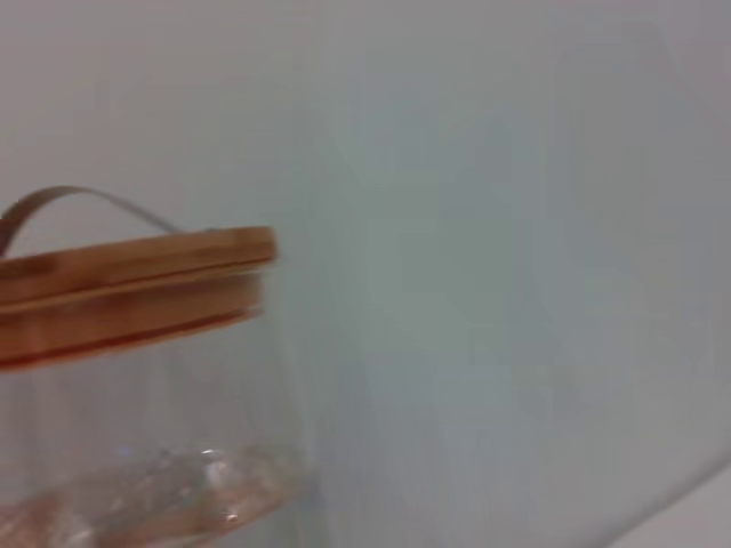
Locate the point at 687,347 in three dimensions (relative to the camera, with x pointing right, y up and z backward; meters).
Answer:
(0.326, -0.070, -0.697)

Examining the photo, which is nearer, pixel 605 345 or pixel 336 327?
pixel 336 327

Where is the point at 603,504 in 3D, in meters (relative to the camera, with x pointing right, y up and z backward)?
(0.212, -0.196, -0.607)

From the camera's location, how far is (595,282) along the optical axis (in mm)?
633

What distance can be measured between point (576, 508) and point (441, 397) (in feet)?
0.563

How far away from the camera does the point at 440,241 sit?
532 millimetres

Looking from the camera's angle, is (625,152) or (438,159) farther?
(625,152)

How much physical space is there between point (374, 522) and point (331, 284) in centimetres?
16.5

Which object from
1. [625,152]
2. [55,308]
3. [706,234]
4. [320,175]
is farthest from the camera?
[706,234]

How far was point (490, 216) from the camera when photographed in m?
0.558

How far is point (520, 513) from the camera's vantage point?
553 millimetres

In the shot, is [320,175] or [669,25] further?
[669,25]

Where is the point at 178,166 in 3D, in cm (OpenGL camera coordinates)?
(-10.1, 6.3, -39.6)

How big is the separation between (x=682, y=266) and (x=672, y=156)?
118 mm

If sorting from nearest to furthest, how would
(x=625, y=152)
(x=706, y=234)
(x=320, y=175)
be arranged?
(x=320, y=175)
(x=625, y=152)
(x=706, y=234)

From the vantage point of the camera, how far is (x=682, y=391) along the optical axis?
26.97 inches

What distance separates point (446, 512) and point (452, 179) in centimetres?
24.7

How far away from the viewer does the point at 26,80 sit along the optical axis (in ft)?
1.177

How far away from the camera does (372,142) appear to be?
484 mm

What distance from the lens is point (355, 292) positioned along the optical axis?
1.601 feet

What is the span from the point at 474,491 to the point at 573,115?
31.9cm

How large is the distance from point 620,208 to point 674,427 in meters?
0.218

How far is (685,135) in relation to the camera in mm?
664
